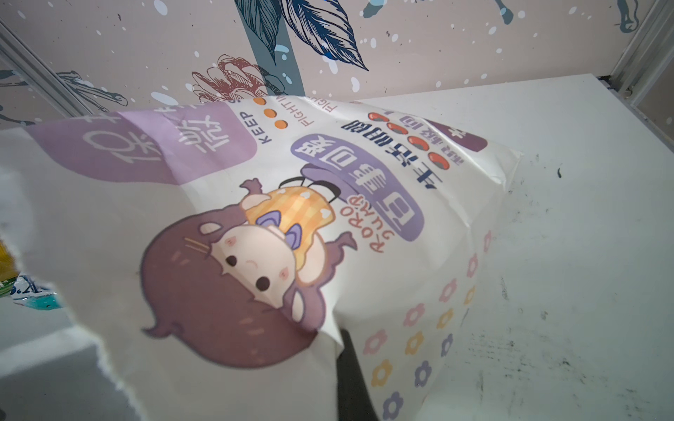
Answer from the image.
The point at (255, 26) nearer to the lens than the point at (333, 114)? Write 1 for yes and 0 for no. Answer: 0
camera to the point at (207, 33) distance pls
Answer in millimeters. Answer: 469
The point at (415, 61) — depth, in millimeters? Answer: 445
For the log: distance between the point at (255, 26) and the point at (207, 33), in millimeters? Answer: 104
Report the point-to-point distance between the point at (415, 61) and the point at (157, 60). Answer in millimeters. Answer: 553
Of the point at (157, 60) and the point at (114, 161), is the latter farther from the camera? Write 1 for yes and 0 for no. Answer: 0
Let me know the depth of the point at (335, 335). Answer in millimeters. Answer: 79
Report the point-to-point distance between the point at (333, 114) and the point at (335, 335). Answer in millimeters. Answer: 154
